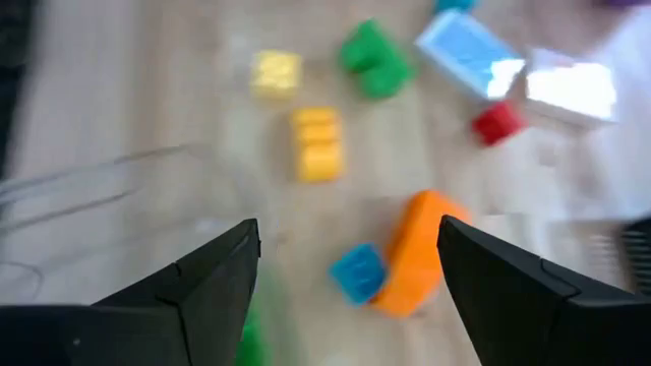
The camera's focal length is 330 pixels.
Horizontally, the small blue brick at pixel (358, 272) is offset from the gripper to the right.
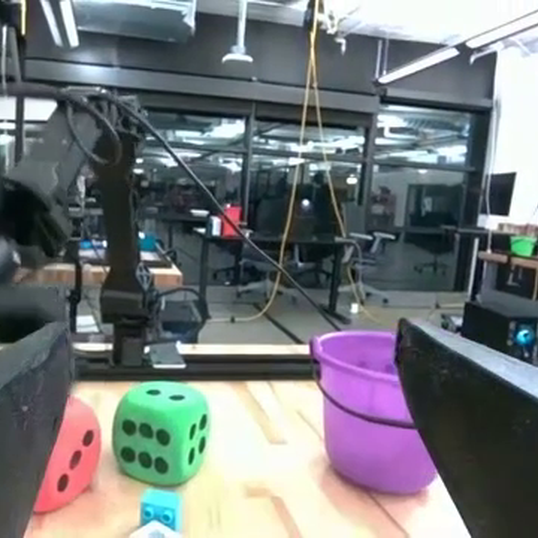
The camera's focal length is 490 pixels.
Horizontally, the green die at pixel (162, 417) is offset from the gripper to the left.
